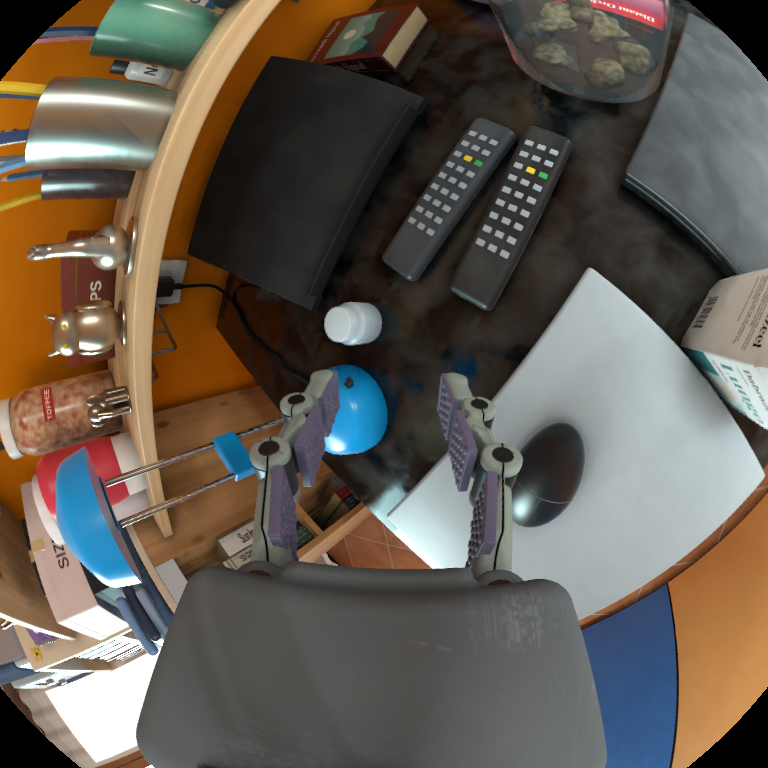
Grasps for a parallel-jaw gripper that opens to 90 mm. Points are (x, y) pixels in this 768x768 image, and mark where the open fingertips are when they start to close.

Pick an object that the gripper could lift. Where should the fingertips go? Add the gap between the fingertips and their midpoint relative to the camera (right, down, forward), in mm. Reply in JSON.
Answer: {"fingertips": [[356, 292], [359, 352]], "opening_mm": 65, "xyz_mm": [-28, -66, 312]}

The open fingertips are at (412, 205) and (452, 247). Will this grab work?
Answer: Yes

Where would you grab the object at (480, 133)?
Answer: [[424, 183], [477, 213]]

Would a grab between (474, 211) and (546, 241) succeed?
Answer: Yes

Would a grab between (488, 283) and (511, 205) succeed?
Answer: No

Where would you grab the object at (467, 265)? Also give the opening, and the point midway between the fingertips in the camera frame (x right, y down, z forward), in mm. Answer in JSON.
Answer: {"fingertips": [[482, 201], [545, 235]], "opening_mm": 67, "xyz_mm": [115, -149, 217]}

